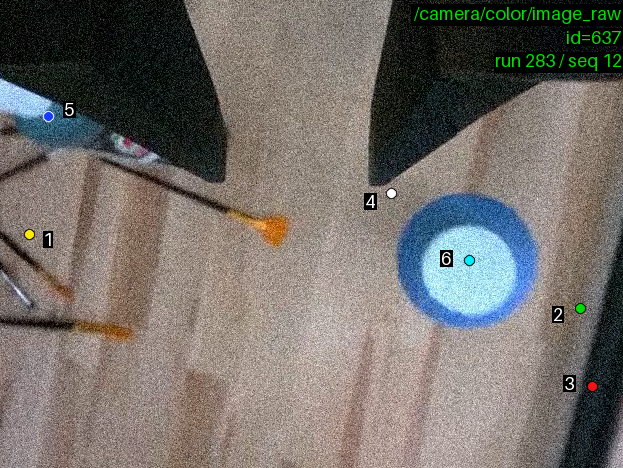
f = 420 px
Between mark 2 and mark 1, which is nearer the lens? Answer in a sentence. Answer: Mark 2 is closer.
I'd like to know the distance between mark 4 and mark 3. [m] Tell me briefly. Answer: roughly 0.172 m
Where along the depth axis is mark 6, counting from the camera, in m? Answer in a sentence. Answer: It's roughly 0.121 m from the lens.
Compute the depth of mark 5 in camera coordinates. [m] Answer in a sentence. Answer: Mark 5 sits about 0.198 m away.
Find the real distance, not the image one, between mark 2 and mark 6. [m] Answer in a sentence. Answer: My estimate is 0.184 m.
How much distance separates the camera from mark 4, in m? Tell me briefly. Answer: 0.288 m from the camera.
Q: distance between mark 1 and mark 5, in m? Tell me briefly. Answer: Estimated: 0.243 m.
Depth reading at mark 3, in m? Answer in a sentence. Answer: I'd estimate 0.244 m.
